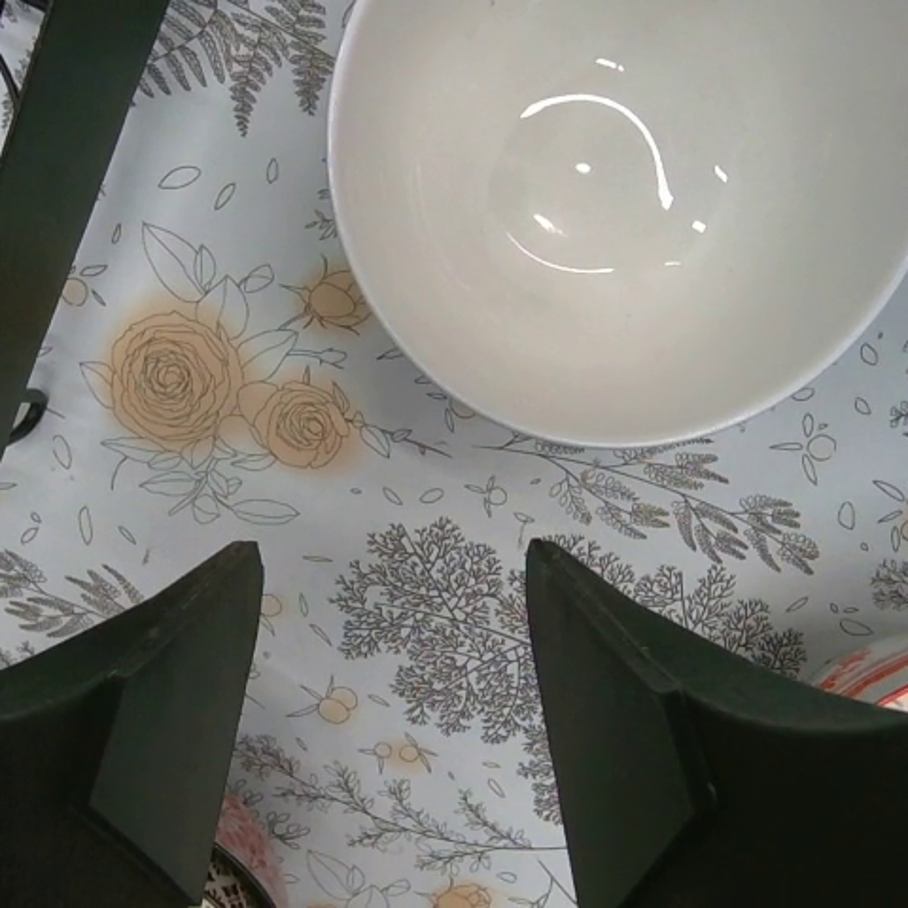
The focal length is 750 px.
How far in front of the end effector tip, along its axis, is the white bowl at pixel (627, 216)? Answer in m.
That'd be 0.102 m.

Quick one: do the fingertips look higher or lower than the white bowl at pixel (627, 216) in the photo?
The fingertips are lower in the photo.

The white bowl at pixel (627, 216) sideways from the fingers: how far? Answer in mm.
Just about 64 mm right.

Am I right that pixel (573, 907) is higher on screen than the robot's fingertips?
No.

